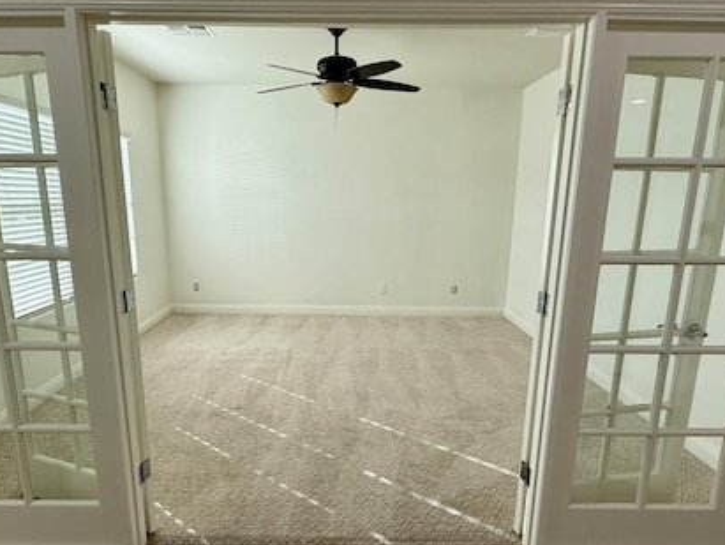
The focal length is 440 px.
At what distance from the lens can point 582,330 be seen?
1.72 meters

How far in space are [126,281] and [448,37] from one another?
3107 millimetres

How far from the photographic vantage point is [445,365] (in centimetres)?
409

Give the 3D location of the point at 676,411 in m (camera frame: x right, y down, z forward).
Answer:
(1.31, 0.59, 1.88)

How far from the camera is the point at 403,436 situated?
9.33 ft

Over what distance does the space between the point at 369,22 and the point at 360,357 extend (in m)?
3.20

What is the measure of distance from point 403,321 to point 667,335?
3822mm

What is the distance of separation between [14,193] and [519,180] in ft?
16.7

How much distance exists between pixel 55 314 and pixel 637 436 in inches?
95.6

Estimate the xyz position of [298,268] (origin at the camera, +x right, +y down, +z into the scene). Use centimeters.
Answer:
(-84, -3, 562)

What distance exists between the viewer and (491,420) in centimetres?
309

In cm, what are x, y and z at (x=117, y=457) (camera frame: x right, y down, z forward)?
(-100, 76, 170)

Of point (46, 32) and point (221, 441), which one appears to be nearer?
point (46, 32)

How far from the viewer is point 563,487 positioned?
5.99 ft

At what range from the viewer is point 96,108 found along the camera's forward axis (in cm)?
153

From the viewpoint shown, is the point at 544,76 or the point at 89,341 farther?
the point at 544,76

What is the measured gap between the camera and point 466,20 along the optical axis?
154 cm

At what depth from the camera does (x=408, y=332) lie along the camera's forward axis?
5.08m

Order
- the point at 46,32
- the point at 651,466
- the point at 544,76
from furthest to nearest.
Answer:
the point at 544,76
the point at 651,466
the point at 46,32

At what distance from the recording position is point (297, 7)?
1.49 metres

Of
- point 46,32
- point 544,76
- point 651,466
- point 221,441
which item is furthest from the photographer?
point 544,76

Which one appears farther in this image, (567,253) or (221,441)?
(221,441)

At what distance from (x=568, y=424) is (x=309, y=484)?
1.35 meters
